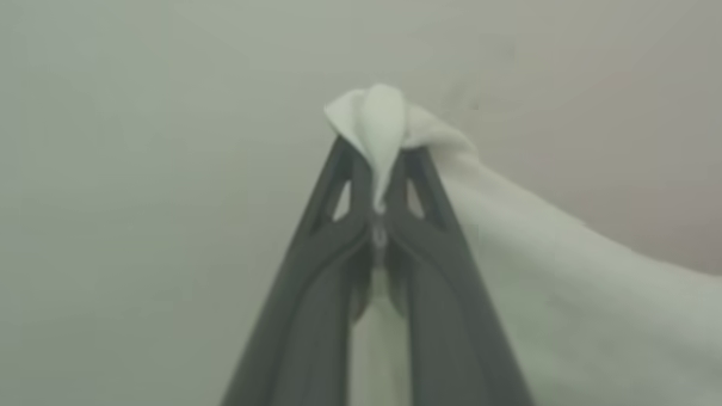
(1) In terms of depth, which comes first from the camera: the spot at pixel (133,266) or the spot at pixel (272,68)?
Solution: The spot at pixel (272,68).
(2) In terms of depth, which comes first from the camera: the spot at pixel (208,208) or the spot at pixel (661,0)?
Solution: The spot at pixel (661,0).
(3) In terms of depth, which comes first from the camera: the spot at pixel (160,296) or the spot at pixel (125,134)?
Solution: The spot at pixel (125,134).
